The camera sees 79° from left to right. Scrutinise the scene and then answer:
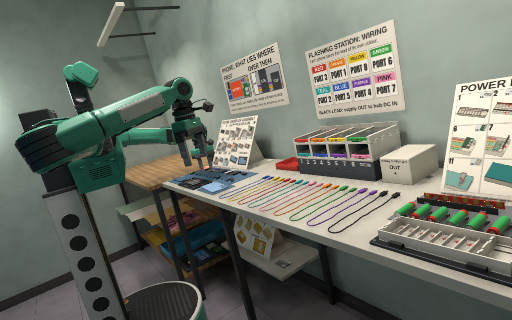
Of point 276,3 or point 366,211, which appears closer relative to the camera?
point 366,211

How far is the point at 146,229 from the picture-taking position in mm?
3040

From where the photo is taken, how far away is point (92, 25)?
2721mm

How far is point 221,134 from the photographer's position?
198.0 centimetres

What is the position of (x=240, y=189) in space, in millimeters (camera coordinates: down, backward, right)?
(125, -1309, -66)

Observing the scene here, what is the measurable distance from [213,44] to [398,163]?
1452mm

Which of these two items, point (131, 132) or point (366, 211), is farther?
point (131, 132)

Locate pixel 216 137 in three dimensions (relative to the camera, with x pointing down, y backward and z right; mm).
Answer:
(-169, -2325, -297)

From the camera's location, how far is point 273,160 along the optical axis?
1.731 metres

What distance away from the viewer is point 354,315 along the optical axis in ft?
5.101

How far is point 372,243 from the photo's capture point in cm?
65.2

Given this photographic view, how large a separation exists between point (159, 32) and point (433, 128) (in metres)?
2.342

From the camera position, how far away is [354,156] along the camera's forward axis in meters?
1.068

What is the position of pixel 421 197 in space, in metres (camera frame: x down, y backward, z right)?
(0.100, -0.822, 0.440)

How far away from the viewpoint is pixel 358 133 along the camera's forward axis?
3.614ft

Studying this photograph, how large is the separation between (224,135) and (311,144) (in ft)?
2.744

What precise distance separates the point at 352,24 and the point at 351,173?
546 mm

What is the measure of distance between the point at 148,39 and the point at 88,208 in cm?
203.1

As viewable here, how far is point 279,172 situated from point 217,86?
926mm

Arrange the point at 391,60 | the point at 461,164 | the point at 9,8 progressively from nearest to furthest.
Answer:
the point at 461,164 → the point at 391,60 → the point at 9,8

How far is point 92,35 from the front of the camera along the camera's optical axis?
2724 mm

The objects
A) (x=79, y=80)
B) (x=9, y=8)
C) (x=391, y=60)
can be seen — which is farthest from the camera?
(x=9, y=8)

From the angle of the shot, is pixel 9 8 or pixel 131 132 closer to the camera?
pixel 131 132
